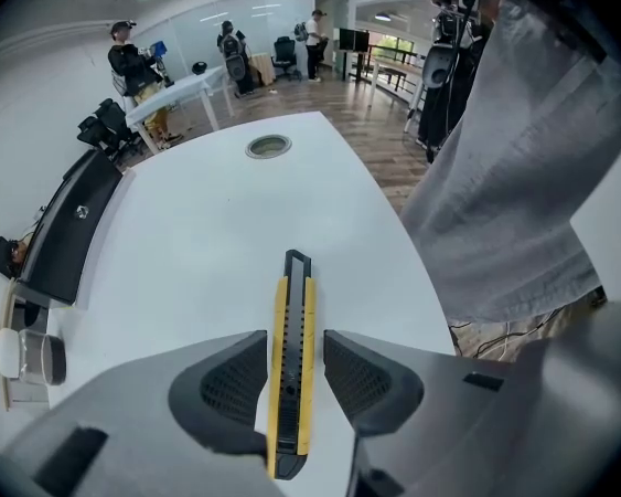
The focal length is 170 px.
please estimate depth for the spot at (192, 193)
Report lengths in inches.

About 6.8 inches

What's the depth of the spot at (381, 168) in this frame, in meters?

About 1.316 meters

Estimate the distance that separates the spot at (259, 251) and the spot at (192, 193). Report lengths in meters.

About 0.127 meters

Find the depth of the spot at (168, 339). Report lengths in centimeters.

About 10.1 centimeters

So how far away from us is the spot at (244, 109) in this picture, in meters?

About 1.925 meters

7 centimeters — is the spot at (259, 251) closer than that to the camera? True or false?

False

